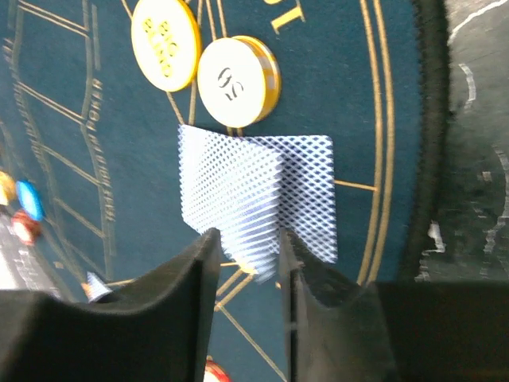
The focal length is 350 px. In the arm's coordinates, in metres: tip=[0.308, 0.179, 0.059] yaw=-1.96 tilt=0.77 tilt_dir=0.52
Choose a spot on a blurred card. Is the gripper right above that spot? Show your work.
Blurred card: at (235, 187)
Where the gripper would land: (293, 205)
Gap right in the image ≈ -0.030 m
Gap up in the image ≈ 0.006 m
Image right, in the arm's axes = (cos(yaw), sin(yaw)) = (cos(-1.96), sin(-1.96)) = (-0.379, -0.925)
Image up, in the arm's axes = (-sin(yaw), cos(yaw)) = (0.925, -0.379)
Move = gap right * image right + gap up * image up = -0.030 * (-0.379, -0.925) + 0.006 * (0.925, -0.379) = (0.017, 0.025) m
New position = tip + move = (0.308, 0.179) + (0.017, 0.025) = (0.325, 0.204) m
Length of the move = sqrt(0.017^2 + 0.025^2) = 0.030 m
Lined up (within 0.02 m)? 0.030 >= 0.02, so no
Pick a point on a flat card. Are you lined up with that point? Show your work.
Flat card: at (312, 192)
Where the gripper would land: (293, 205)
Gap right in the image ≈ 0.010 m
Gap up in the image ≈ 0.010 m
Image right, in the arm's axes = (cos(yaw), sin(yaw)) = (cos(-1.96), sin(-1.96)) = (-0.379, -0.925)
Image up, in the arm's axes = (-sin(yaw), cos(yaw)) = (0.925, -0.379)
Move = gap right * image right + gap up * image up = 0.010 * (-0.379, -0.925) + 0.010 * (0.925, -0.379) = (0.005, -0.013) m
New position = tip + move = (0.308, 0.179) + (0.005, -0.013) = (0.313, 0.166) m
Length of the move = sqrt(0.005^2 + (-0.013)^2) = 0.014 m
Lined up (within 0.02 m)? 0.014 < 0.02, so yes
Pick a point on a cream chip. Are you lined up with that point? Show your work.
Cream chip: at (237, 72)
Where the gripper would land: (293, 205)
Gap right in the image ≈ -0.025 m
Gap up in the image ≈ 0.063 m
Image right, in the arm's axes = (cos(yaw), sin(yaw)) = (cos(-1.96), sin(-1.96)) = (-0.379, -0.925)
Image up, in the arm's axes = (-sin(yaw), cos(yaw)) = (0.925, -0.379)
Move = gap right * image right + gap up * image up = -0.025 * (-0.379, -0.925) + 0.063 * (0.925, -0.379) = (0.068, -0.001) m
New position = tip + move = (0.308, 0.179) + (0.068, -0.001) = (0.376, 0.178) m
Length of the move = sqrt(0.068^2 + (-0.001)^2) = 0.068 m
Lined up (within 0.02 m)? 0.068 >= 0.02, so no
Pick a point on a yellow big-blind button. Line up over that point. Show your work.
Yellow big-blind button: at (166, 44)
Where the gripper would land: (293, 205)
Gap right in the image ≈ -0.081 m
Gap up in the image ≈ 0.075 m
Image right, in the arm's axes = (cos(yaw), sin(yaw)) = (cos(-1.96), sin(-1.96)) = (-0.379, -0.925)
Image up, in the arm's axes = (-sin(yaw), cos(yaw)) = (0.925, -0.379)
Move = gap right * image right + gap up * image up = -0.081 * (-0.379, -0.925) + 0.075 * (0.925, -0.379) = (0.100, 0.047) m
New position = tip + move = (0.308, 0.179) + (0.100, 0.047) = (0.408, 0.226) m
Length of the move = sqrt(0.100^2 + 0.047^2) = 0.110 m
Lined up before moving (within 0.02 m)? 0.110 >= 0.02, so no
